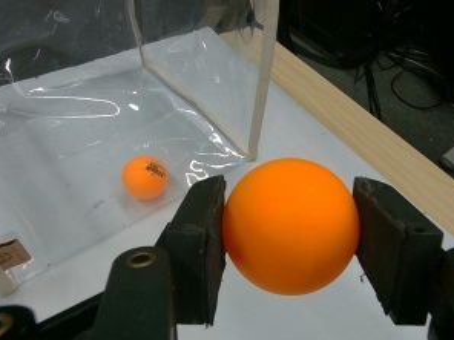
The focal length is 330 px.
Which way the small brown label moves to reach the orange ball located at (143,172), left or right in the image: right.
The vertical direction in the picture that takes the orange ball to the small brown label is down.
